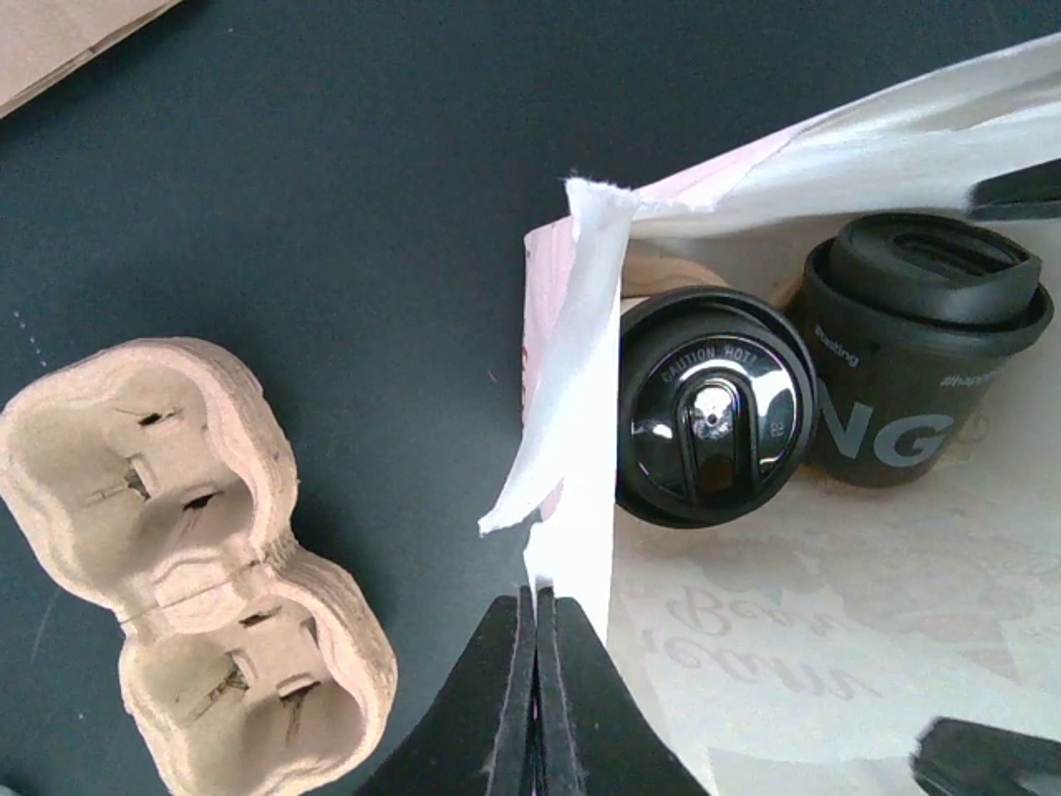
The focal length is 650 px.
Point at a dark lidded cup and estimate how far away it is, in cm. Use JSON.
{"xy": [920, 357], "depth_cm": 22.7}
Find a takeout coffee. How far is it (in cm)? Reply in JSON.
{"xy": [713, 428], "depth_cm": 22.5}
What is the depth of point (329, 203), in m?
0.325
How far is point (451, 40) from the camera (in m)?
0.315
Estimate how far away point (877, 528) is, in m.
0.253
